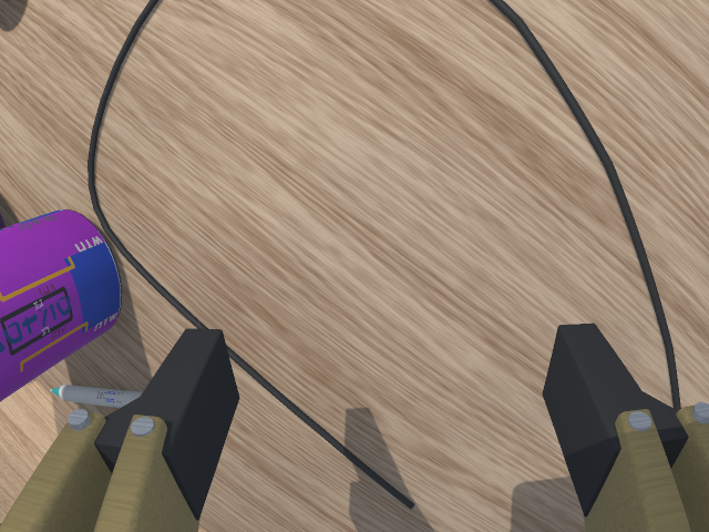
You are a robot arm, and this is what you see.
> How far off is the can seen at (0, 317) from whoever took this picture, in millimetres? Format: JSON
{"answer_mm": 140}
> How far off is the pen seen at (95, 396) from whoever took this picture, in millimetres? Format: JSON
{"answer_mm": 232}
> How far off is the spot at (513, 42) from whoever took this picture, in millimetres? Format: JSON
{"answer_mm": 135}
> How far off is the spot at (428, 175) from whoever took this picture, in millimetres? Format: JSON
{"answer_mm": 156}
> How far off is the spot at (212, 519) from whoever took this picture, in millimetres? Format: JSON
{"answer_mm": 251}
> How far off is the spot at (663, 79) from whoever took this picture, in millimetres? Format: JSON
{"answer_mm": 123}
